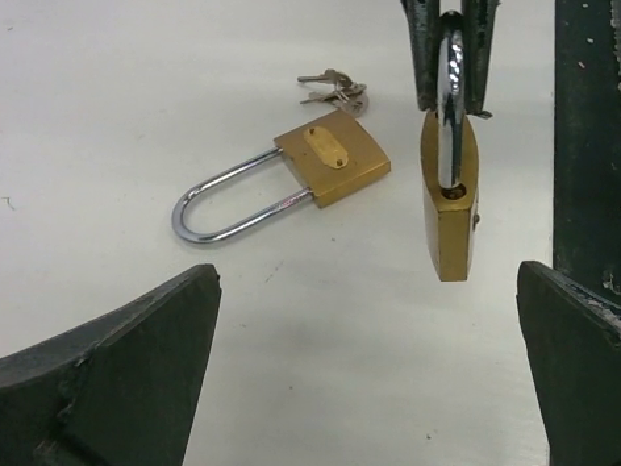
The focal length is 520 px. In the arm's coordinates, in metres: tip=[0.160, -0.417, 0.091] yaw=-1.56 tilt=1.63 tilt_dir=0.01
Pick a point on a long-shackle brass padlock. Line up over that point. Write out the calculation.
Long-shackle brass padlock: at (447, 141)
Where the gripper would land: (392, 388)
Offset right in the image ~ 0.025 m
Offset up in the image ~ 0.015 m
Image right, in the arm's axes = (cos(yaw), sin(yaw)) = (cos(-1.56), sin(-1.56)) = (0.011, -1.000)
Image up, in the arm's axes = (-sin(yaw), cos(yaw)) = (1.000, 0.011)
Move = offset right * image right + offset up * image up = 0.025 * (0.011, -1.000) + 0.015 * (1.000, 0.011) = (0.015, -0.025) m
Goal = tip + move = (0.160, -0.417) + (0.015, -0.025) = (0.175, -0.442) m
Distance to move = sqrt(0.015**2 + (-0.025)**2) = 0.029 m
Lined up before moving (within 0.02 m)? 0.029 >= 0.02, so no
